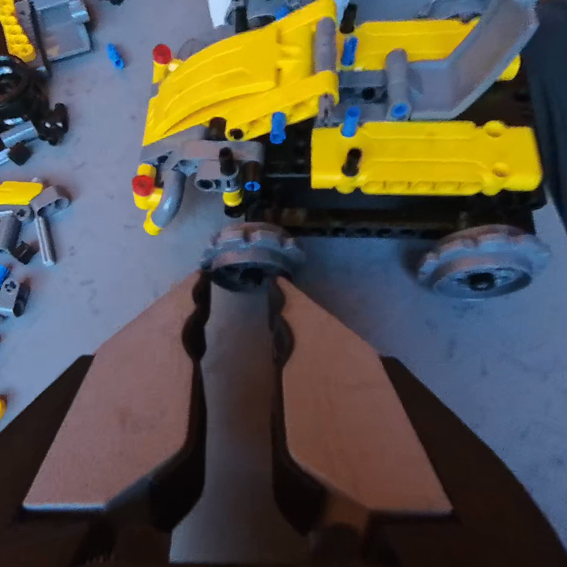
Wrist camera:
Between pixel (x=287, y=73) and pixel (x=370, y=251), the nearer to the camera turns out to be pixel (x=287, y=73).
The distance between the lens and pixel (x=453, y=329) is 163 mm.
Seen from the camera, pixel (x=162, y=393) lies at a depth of 80 mm.
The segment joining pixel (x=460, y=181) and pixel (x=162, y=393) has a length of 115 mm.
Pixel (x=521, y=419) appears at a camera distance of 151 mm.
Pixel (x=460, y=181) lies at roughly 141 mm from the camera.
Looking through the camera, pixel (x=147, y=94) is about 207 mm away.
